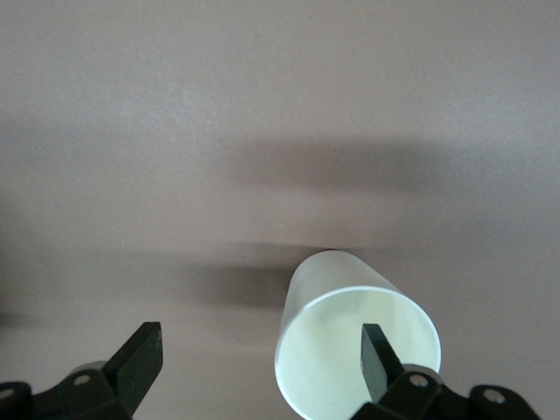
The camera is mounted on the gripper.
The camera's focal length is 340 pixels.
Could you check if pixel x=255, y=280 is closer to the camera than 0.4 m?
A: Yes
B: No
A
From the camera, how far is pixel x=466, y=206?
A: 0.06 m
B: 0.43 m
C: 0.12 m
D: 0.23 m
D
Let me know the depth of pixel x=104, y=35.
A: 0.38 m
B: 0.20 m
B
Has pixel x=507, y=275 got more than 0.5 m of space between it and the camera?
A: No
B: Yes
A
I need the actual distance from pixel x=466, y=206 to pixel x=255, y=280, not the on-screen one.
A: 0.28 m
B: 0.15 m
B
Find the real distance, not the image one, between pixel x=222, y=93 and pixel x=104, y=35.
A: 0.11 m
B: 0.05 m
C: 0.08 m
C
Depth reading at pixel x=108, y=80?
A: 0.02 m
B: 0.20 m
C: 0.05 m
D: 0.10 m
B
